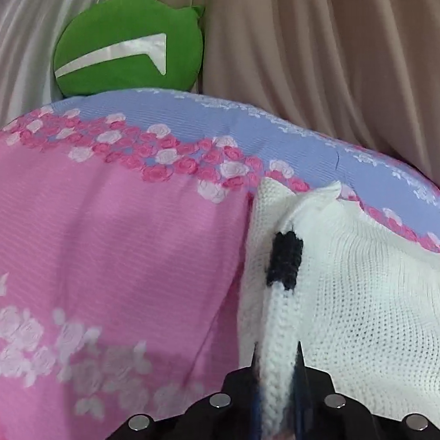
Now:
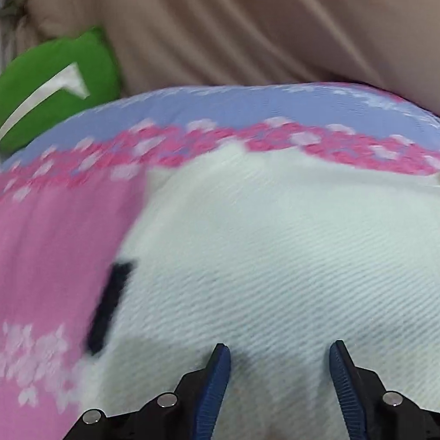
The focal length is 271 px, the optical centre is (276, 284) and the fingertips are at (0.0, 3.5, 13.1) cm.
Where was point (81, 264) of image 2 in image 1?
[167, 282]
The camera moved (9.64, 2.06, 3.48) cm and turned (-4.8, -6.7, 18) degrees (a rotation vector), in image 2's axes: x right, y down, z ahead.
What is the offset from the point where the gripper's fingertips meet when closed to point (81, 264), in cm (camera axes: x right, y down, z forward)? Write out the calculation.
Match in image 1: (167, 282)
Lens distortion: too large to triangulate
Depth ~ 17.8 cm
Right of the camera ~ -15.9 cm
Down from the camera ~ -1.7 cm
Offset = (right, down, depth) - fingertips = (-15.9, -1.7, 17.8) - (0.0, 3.5, 13.1) = (-15.9, -5.2, 4.7) cm
Between the fingers? no
